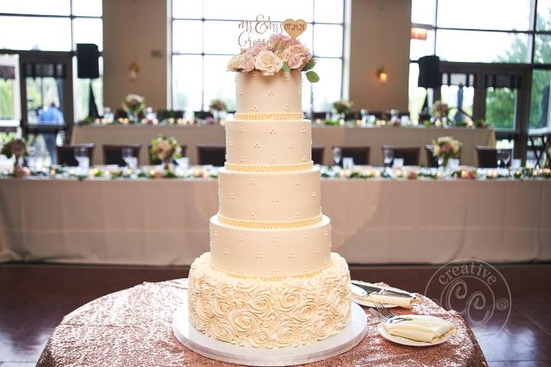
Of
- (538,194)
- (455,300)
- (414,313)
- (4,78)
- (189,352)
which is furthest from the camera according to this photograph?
(4,78)

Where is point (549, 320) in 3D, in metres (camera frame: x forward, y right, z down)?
(3.83, 1.84, 0.93)

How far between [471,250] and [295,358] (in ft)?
11.5

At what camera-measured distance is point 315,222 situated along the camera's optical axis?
2340 mm

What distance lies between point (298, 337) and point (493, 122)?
38.8ft

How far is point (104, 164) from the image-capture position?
7.29m

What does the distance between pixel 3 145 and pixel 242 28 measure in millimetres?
3540

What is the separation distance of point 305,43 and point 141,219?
3.02m

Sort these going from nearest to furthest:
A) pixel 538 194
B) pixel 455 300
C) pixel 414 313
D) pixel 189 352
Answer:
pixel 189 352
pixel 414 313
pixel 455 300
pixel 538 194

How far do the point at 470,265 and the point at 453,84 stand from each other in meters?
8.60

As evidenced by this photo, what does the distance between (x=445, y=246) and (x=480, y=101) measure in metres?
8.59

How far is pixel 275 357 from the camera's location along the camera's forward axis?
2.06 metres

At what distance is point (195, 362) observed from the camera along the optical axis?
2055 mm

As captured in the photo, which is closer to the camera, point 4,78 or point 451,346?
point 451,346

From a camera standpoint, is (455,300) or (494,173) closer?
(455,300)

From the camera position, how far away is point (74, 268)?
4898mm

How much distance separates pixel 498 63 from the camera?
504 inches

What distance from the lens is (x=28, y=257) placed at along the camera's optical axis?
16.5 feet

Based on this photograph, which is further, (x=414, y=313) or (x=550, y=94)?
(x=550, y=94)

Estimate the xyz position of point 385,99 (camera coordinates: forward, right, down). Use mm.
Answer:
(12742, 2459, -1894)

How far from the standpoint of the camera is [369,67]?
1270 centimetres

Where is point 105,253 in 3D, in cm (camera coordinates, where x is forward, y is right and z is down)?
(498, -148, 61)

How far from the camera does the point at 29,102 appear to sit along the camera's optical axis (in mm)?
12008
